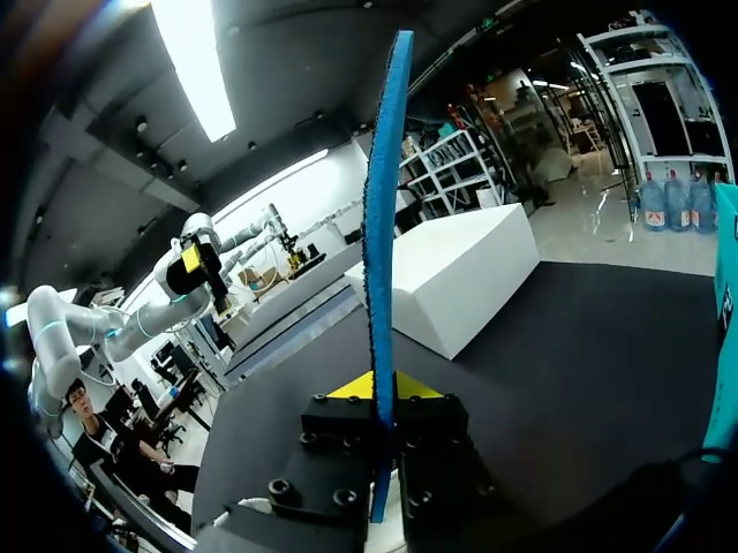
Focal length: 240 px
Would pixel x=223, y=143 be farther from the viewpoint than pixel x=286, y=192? No
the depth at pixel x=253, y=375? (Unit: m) 0.76
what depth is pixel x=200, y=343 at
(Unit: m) 1.53
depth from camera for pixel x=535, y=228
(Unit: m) 2.38
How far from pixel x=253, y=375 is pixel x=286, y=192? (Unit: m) 4.34
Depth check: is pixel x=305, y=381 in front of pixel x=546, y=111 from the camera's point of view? Yes
